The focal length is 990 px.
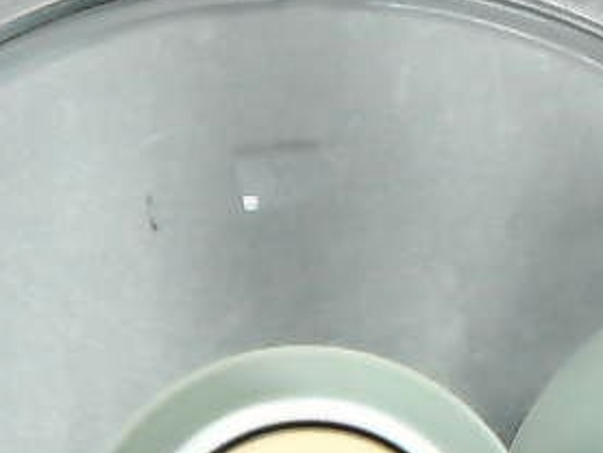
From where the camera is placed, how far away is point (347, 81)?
16.94 inches

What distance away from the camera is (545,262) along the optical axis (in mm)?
405

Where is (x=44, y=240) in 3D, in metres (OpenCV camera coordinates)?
(-0.104, 0.006, 0.405)

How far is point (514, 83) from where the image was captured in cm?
42.8

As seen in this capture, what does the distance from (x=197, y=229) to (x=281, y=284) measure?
0.139 feet

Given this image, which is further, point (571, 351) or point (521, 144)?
point (521, 144)

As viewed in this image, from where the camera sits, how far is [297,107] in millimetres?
427

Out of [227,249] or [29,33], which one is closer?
[29,33]

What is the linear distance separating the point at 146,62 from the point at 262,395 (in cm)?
32.6

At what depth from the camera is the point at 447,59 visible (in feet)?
1.411

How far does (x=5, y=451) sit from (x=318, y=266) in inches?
5.65

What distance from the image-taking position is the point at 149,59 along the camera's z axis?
43.2cm

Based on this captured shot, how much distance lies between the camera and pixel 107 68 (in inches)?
16.97

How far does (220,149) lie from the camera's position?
42.2 centimetres

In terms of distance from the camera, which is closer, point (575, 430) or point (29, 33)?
point (29, 33)

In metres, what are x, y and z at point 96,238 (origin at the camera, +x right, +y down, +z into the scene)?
(-0.083, 0.005, 0.406)

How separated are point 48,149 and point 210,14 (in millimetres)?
236

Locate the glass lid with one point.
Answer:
(253, 249)
